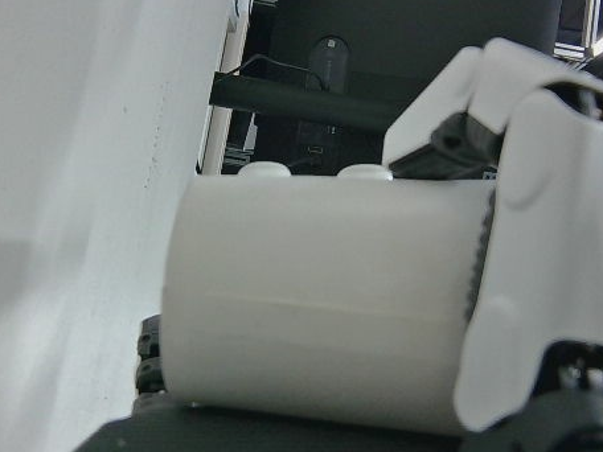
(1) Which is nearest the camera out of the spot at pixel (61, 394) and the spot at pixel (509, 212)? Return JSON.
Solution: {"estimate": "spot at pixel (509, 212)"}
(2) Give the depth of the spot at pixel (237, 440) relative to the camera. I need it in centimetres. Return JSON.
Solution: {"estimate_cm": 10.1}
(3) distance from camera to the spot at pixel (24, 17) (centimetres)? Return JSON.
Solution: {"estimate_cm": 17.8}
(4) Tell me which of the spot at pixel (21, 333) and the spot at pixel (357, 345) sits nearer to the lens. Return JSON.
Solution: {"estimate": "spot at pixel (357, 345)"}
